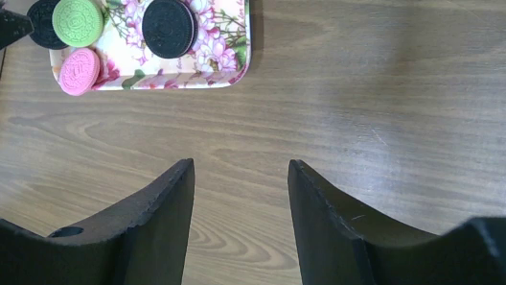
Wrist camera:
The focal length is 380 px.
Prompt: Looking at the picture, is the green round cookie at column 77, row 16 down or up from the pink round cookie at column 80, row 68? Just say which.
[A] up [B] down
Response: [A] up

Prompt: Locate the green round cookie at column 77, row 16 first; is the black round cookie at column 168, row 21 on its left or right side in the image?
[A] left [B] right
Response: [B] right

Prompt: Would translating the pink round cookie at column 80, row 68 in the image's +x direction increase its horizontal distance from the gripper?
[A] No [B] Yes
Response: [A] No

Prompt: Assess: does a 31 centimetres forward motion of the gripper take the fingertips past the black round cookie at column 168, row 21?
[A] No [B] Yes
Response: [B] Yes

